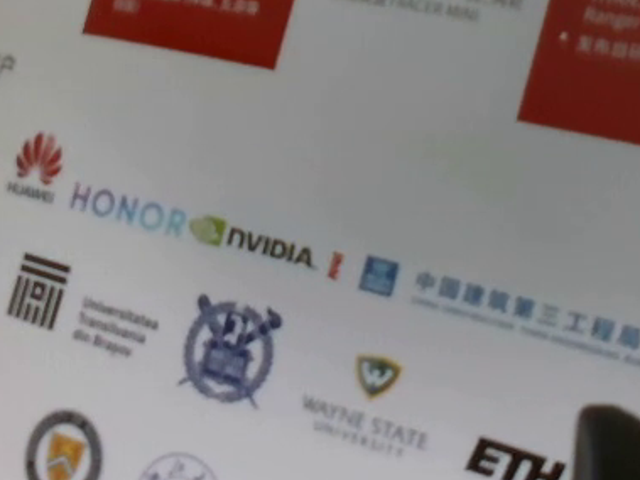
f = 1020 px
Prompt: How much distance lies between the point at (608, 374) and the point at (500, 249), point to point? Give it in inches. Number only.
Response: 1.0

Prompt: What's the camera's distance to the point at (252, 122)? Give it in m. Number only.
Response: 0.175

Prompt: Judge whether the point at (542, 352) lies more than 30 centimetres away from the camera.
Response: no

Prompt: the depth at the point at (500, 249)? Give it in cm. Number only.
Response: 15.5

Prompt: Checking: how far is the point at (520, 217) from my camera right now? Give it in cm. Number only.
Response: 15.4

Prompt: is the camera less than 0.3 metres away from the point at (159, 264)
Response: yes

